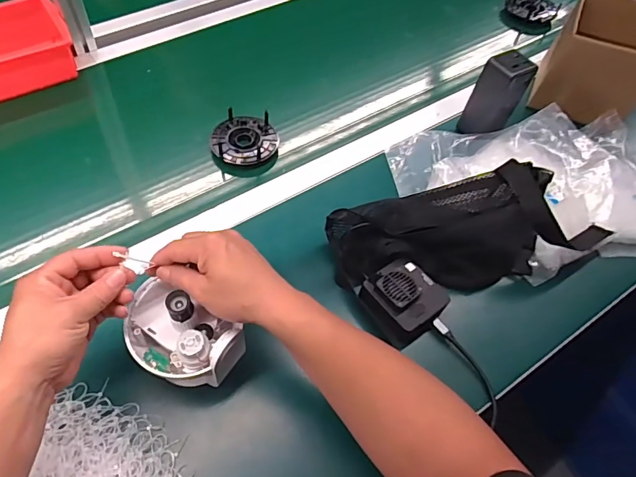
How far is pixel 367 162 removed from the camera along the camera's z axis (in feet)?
2.237

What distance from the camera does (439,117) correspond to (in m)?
0.758

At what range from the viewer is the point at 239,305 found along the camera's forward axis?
1.255 ft

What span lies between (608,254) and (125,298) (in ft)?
1.954

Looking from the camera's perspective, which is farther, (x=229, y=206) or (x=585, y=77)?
(x=585, y=77)

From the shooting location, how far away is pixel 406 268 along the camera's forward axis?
0.548 meters

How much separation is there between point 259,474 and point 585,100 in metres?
0.679

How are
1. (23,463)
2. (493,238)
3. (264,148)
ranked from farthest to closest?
(264,148)
(493,238)
(23,463)

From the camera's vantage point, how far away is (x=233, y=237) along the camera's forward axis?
407 millimetres

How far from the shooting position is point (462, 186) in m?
0.582

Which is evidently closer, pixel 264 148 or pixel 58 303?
pixel 58 303

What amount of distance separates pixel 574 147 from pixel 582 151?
0.011 metres

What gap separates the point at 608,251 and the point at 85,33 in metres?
0.878

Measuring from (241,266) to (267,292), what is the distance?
0.033 metres

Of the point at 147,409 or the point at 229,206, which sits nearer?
the point at 147,409

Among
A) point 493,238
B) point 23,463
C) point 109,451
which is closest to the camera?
point 23,463

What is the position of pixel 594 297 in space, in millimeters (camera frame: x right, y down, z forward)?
(317, 69, 570)

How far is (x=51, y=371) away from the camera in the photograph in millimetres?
332

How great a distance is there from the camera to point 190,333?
1.329 feet

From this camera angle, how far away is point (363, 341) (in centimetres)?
38.8

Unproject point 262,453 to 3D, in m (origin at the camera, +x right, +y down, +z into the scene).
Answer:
(-0.059, 0.215, 0.446)

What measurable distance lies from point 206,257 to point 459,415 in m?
0.249

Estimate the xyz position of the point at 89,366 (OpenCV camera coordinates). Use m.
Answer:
(-0.261, 0.145, 0.477)
